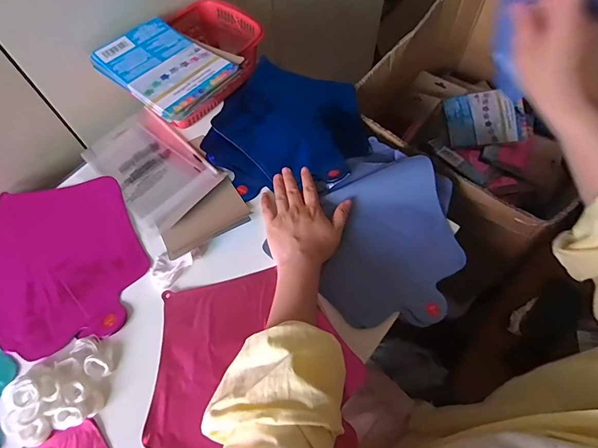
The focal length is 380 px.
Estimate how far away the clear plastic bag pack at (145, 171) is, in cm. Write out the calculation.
Edge pixels: (115, 128), (191, 209)
Real span ≈ 16.1 cm
Apparent span = sqrt((191 - 115)^2 + (209 - 128)^2) = 111 px
Depth = focal length * real span / apparent span = 380 * 16.1 / 111 = 55.1 cm
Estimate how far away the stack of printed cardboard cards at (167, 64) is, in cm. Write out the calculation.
Edge pixels: (90, 56), (243, 60)
Real span ≈ 20.6 cm
Apparent span = sqrt((243 - 90)^2 + (60 - 56)^2) = 153 px
Depth = focal length * real span / apparent span = 380 * 20.6 / 153 = 51.2 cm
